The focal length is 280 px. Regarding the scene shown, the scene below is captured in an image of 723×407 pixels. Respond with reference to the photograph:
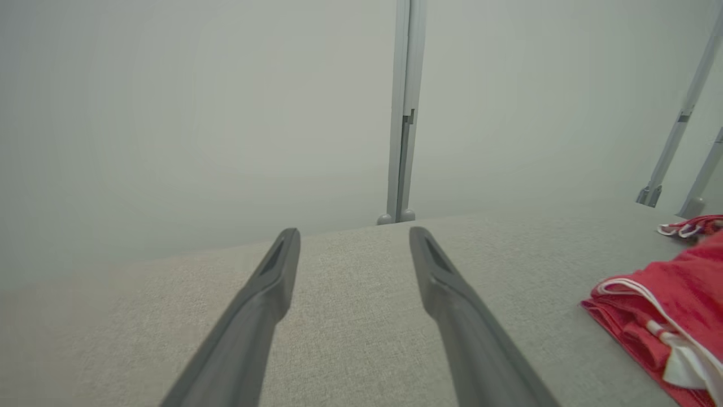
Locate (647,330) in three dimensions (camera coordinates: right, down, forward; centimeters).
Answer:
(21.8, 8.8, 19.8)

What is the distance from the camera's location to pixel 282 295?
0.265ft

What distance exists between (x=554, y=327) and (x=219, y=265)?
0.355 m

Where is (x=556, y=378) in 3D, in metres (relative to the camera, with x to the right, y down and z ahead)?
(0.141, 0.119, 0.193)

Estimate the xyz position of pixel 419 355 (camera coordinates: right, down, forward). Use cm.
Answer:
(4.4, 10.8, 21.0)

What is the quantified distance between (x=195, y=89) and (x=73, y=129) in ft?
0.758

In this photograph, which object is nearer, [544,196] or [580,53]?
[580,53]

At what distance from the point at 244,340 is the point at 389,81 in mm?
635

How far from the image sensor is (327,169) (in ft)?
2.107

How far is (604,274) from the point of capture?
0.996ft

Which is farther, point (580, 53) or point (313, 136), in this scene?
point (580, 53)

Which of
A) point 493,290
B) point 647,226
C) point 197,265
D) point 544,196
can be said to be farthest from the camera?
point 544,196

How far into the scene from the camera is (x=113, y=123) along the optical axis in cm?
48.8

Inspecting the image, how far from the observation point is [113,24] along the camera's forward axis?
1.417 ft

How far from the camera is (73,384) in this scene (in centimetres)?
19.0

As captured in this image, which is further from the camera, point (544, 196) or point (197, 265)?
point (544, 196)

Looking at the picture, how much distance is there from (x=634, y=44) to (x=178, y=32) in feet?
3.734

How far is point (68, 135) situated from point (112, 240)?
0.221 metres

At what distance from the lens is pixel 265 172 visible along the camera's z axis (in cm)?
60.5

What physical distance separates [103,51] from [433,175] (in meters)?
0.722

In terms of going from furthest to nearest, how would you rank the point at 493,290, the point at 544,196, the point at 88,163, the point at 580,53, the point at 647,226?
the point at 544,196 > the point at 580,53 > the point at 88,163 > the point at 647,226 > the point at 493,290

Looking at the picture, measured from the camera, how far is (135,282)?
0.995 feet

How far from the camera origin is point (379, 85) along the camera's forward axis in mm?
601
